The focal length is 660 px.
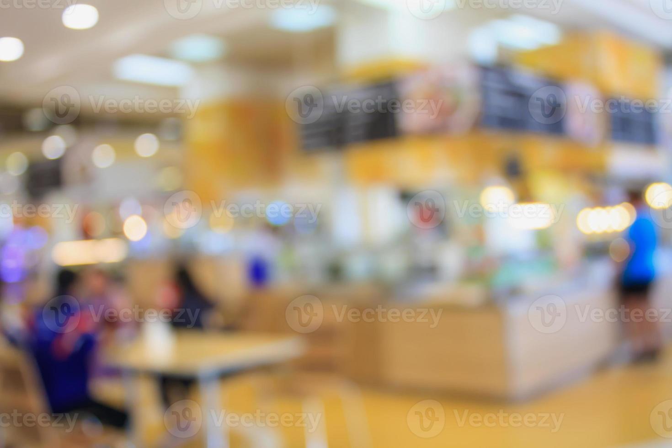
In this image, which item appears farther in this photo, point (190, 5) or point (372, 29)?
point (372, 29)

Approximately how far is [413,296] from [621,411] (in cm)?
177

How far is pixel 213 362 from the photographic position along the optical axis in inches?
127

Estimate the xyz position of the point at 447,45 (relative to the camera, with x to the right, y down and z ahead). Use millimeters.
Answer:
(1067, -1705, 6340)

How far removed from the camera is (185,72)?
8.23 m

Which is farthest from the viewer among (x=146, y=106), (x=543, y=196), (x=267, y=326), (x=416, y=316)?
(x=146, y=106)

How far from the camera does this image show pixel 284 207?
353 inches

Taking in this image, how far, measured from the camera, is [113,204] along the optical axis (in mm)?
11492

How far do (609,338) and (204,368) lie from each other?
14.0ft

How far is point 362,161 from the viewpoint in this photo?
20.4 ft

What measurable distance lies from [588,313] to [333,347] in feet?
9.32

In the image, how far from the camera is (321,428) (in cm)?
444

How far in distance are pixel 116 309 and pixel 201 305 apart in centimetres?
61

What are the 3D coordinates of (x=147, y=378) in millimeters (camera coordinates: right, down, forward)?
(-1719, 1410, 6051)

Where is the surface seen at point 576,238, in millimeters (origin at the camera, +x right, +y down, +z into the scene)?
(2395, 143, 6605)

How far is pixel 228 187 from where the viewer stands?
8031 millimetres

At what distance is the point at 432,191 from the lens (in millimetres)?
7102

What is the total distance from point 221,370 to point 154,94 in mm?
6182

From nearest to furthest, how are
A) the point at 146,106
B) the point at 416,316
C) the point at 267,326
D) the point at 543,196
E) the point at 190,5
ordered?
the point at 190,5, the point at 416,316, the point at 267,326, the point at 543,196, the point at 146,106

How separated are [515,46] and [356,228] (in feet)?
9.25

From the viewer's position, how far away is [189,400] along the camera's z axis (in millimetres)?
4555

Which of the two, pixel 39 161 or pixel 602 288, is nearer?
pixel 602 288

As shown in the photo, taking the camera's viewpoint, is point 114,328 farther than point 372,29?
No
